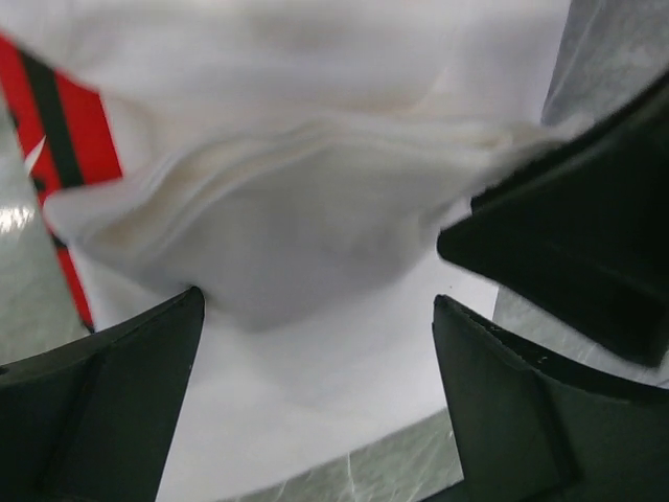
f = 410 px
Are my finger tips less than 1 inch off from the cloth at 300,140?
a: Yes b: No
b
